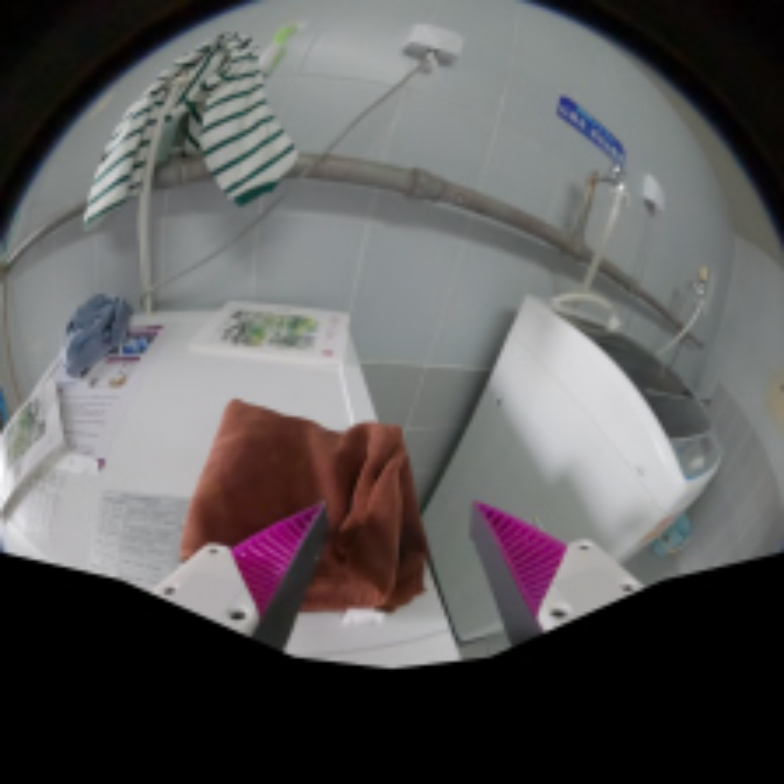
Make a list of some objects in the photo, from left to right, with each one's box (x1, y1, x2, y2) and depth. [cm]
1. grey pipe: [0, 154, 682, 332]; 39.4 cm
2. brown towel: [182, 399, 427, 612]; 21.0 cm
3. white washing machine: [424, 298, 721, 640]; 44.0 cm

